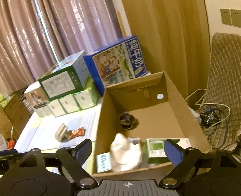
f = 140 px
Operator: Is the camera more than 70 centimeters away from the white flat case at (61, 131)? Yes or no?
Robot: No.
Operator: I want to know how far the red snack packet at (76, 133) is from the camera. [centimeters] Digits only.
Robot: 51.9
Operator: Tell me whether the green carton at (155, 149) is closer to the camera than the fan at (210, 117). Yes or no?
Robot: Yes.
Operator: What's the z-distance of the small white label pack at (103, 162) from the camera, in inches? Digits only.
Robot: 9.4
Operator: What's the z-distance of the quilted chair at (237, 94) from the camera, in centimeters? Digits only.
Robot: 51.7
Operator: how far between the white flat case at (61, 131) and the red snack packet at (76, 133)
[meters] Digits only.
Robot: 0.062
